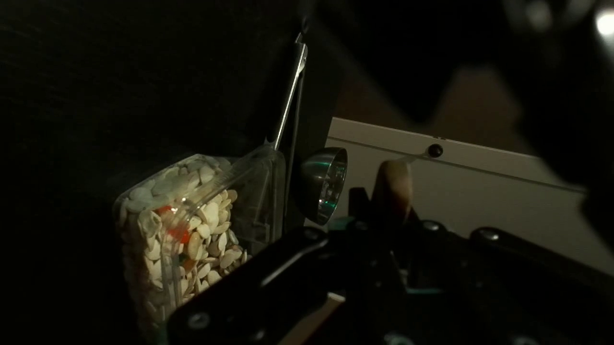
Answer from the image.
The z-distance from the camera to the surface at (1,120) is 0.160 m.
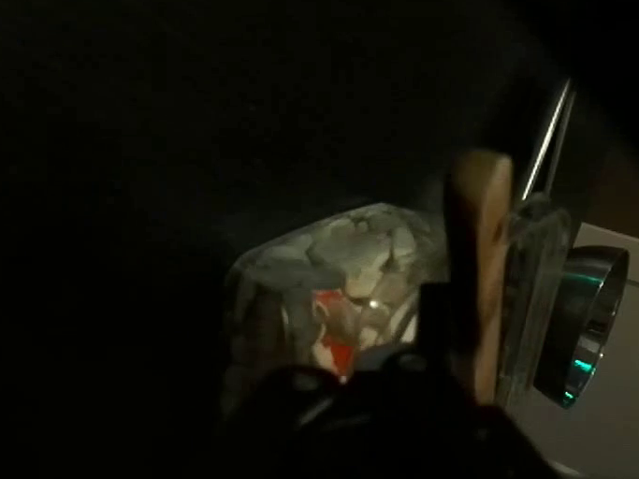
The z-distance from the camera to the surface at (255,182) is 0.211 m.
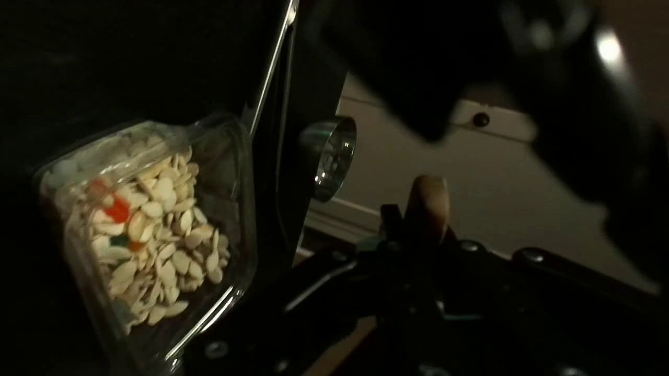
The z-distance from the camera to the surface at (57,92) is 0.217 m.
